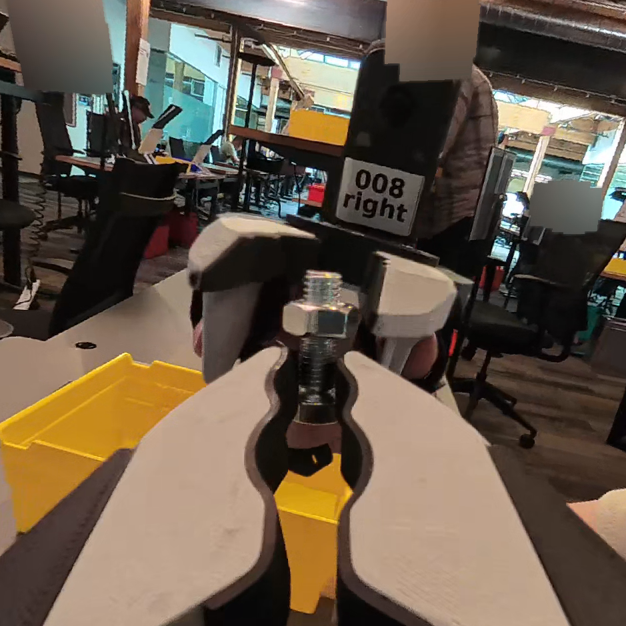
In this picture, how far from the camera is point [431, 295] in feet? Approximately 0.5 ft.
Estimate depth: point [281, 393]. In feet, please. Approximately 0.4 ft.
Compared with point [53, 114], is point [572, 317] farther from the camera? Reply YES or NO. NO.
